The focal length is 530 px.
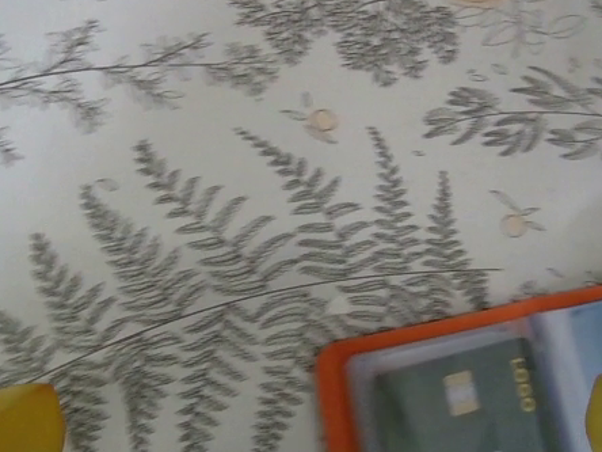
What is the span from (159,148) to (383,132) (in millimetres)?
71

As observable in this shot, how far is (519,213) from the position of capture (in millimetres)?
179

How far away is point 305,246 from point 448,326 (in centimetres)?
4.9

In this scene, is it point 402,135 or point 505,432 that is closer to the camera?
point 505,432

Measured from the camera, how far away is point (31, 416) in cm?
8.8

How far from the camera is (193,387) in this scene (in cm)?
14.4

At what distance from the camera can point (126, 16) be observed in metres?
0.159

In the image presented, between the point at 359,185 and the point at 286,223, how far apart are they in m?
0.027

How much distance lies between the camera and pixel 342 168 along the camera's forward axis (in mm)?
166

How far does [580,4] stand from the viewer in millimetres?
205

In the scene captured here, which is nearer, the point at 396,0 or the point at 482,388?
the point at 482,388

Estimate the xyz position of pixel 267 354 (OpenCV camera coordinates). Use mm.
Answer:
(-9, 36, 150)

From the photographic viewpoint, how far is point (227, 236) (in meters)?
0.154

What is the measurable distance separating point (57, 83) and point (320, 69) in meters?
0.079

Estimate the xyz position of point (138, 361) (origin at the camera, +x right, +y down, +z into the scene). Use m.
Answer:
(-0.043, 0.036, 0.142)

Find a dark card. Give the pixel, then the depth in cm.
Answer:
(473, 443), 14.9 cm

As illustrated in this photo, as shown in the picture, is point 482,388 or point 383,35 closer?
point 482,388

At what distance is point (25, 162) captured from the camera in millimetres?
145
